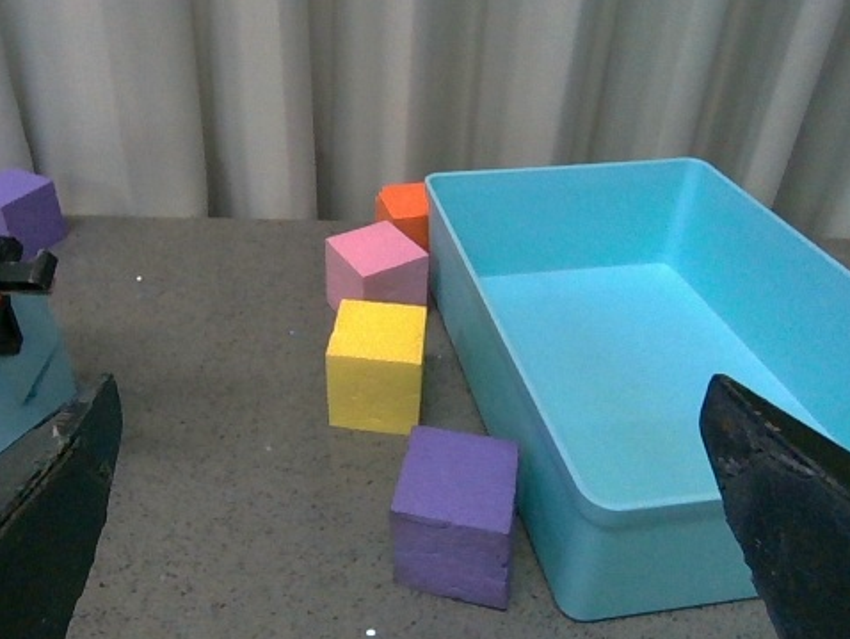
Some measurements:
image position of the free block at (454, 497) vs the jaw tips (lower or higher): lower
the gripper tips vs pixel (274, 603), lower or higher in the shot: higher
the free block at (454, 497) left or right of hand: right
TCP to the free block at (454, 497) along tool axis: 15.9 cm
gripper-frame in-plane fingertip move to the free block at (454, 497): right by 4.8 cm, then down by 21.4 cm
